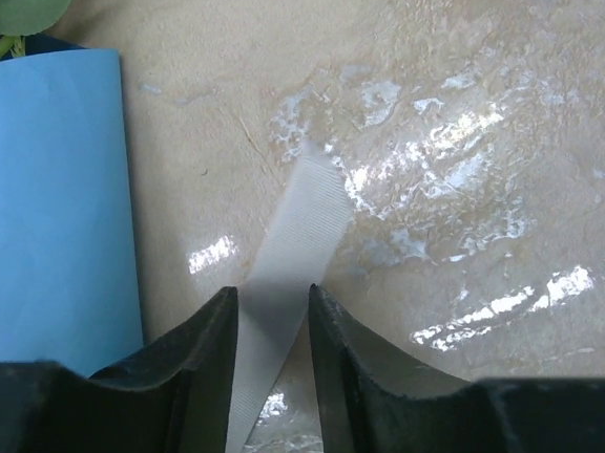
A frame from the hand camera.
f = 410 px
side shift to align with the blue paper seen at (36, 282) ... Left by 0.069m.
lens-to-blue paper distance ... 0.119m.
